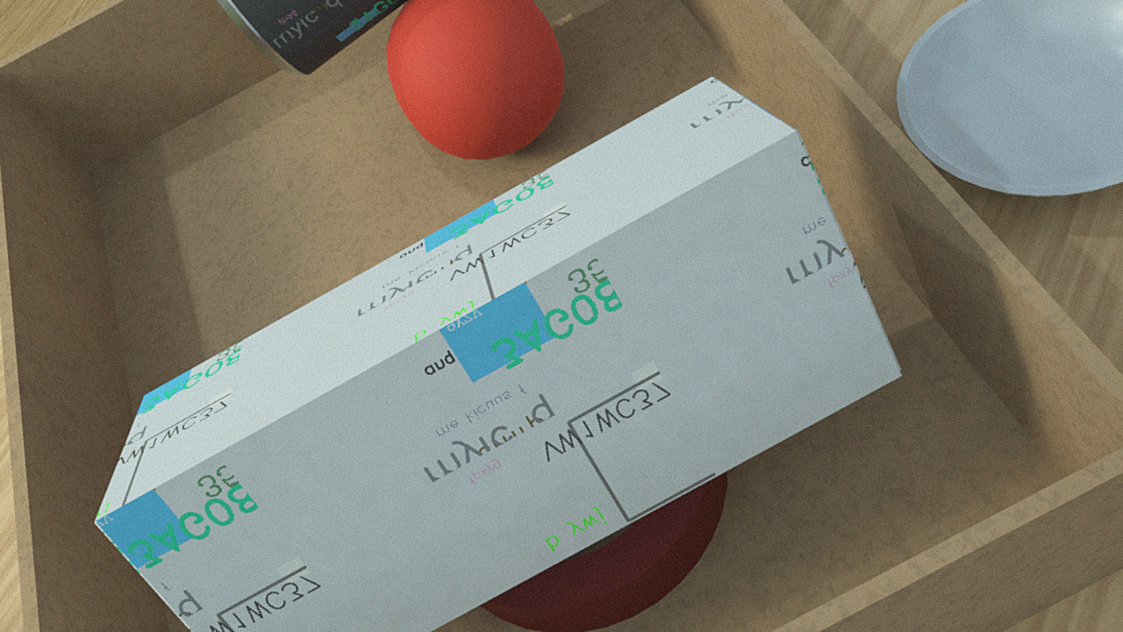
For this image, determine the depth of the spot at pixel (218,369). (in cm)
32.7 centimetres
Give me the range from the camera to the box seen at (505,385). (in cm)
28.2 centimetres
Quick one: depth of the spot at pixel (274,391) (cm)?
29.2 centimetres
